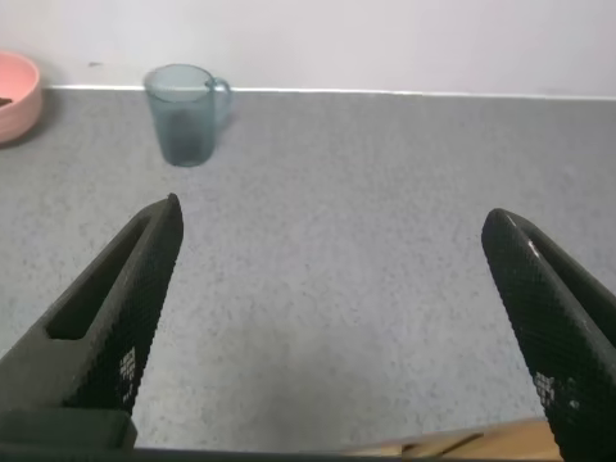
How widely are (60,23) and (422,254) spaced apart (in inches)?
22.99

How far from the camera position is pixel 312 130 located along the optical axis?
64.9 cm

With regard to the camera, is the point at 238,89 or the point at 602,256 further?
the point at 238,89

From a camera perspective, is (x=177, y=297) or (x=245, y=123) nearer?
(x=177, y=297)

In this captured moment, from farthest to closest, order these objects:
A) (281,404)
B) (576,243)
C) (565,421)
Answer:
(576,243), (281,404), (565,421)

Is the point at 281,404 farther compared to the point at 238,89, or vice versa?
the point at 238,89

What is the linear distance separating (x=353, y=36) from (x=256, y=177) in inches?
11.33

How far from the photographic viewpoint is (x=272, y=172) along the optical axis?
1.895 feet

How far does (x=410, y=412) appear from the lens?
1.280ft

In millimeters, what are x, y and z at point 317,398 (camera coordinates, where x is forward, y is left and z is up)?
(388, -9, -157)

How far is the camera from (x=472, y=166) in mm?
644

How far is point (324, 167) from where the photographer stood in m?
0.597

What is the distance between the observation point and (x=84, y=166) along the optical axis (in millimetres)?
538

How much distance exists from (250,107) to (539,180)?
46.2 centimetres

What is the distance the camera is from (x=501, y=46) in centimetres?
71.5

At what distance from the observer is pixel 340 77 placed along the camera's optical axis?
709 millimetres

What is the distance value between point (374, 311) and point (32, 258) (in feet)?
1.235

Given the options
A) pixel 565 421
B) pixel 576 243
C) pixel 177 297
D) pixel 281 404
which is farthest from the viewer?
pixel 576 243

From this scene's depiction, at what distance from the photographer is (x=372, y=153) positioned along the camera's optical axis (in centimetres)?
63.3

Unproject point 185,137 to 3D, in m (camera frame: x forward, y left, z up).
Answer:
(0.523, 0.155, 0.117)

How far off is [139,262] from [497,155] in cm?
68.0

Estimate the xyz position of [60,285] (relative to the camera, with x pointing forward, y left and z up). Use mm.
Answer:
(426, 259, -57)

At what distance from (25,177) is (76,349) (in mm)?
551
